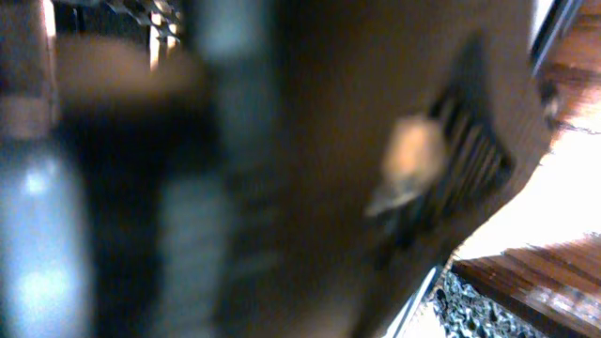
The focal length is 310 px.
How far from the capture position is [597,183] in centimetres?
6.3

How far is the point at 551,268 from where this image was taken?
73 millimetres

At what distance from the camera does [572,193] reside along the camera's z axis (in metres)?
0.067

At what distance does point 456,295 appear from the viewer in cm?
8.6

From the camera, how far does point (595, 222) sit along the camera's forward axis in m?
0.065

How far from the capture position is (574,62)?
0.062 m

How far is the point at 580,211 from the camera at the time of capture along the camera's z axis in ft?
0.219

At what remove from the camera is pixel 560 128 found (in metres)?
0.066
